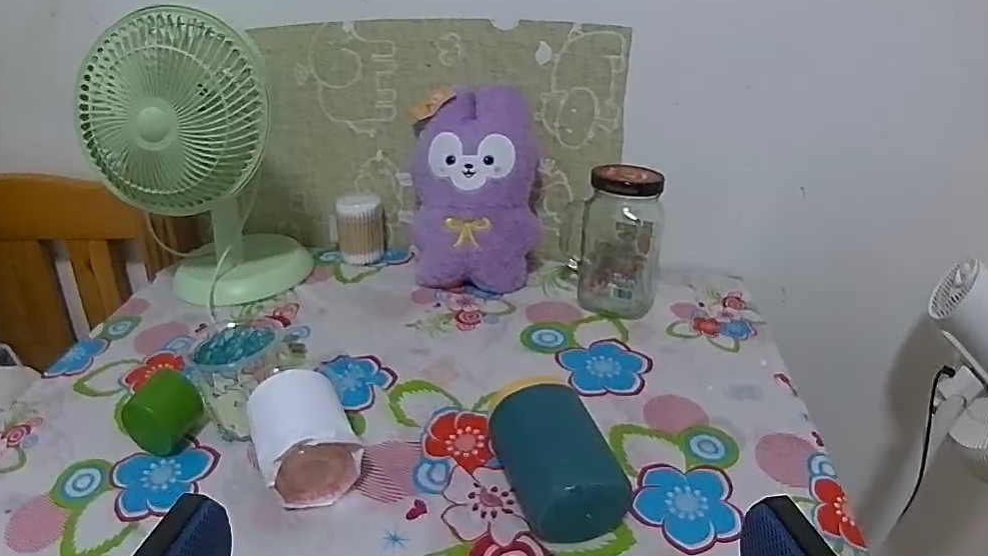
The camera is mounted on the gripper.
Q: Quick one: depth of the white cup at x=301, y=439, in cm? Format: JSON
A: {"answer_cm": 35.2}
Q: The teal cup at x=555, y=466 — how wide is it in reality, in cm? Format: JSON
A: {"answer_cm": 6.5}
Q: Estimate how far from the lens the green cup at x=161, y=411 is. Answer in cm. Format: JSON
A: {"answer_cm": 40.2}
